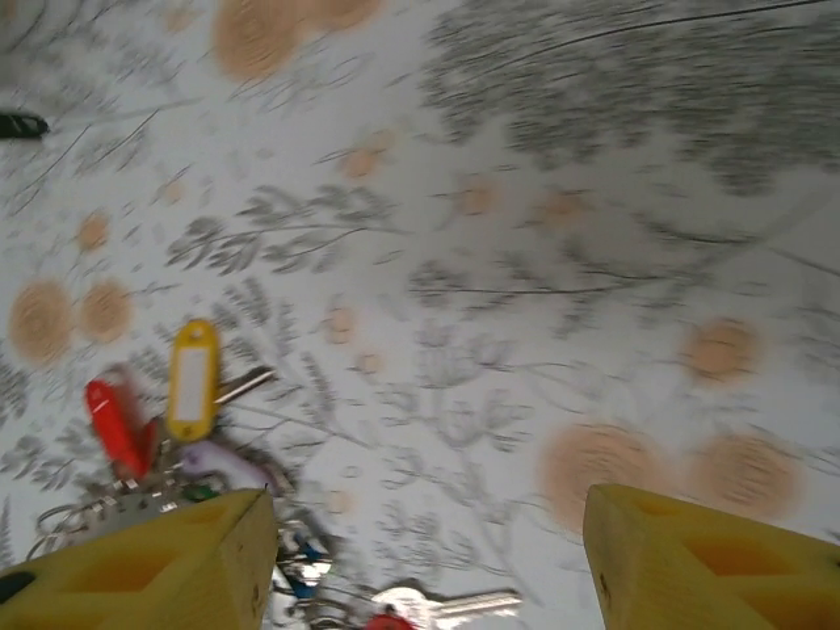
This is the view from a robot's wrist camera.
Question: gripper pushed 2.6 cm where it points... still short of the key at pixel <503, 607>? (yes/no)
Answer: Yes.

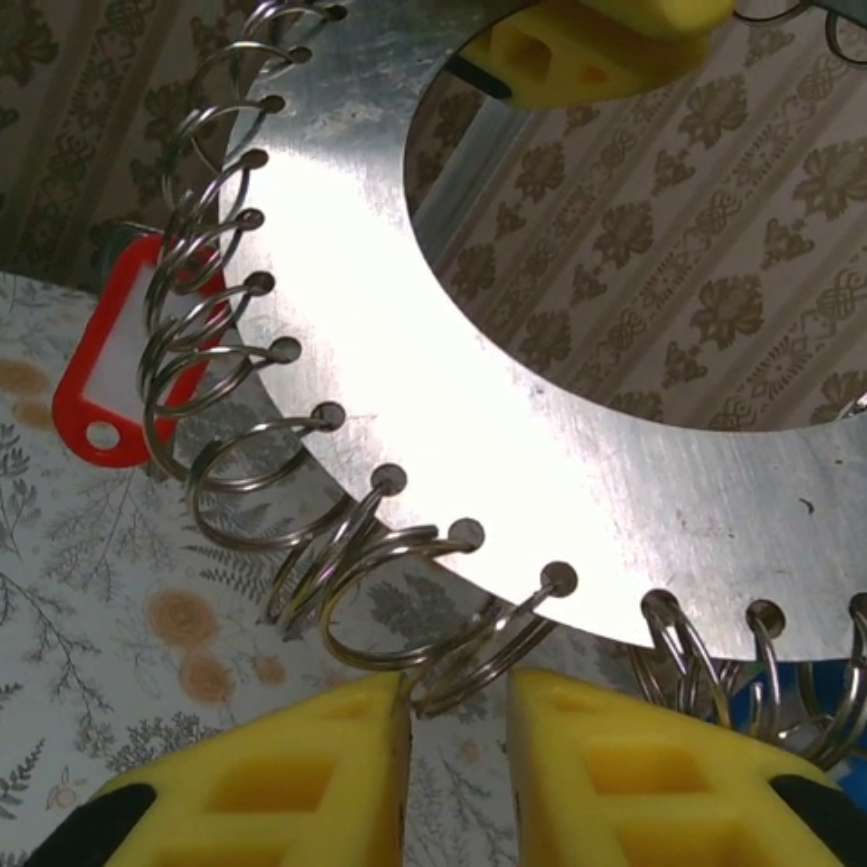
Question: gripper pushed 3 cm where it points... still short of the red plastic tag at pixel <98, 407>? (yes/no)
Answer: Yes.

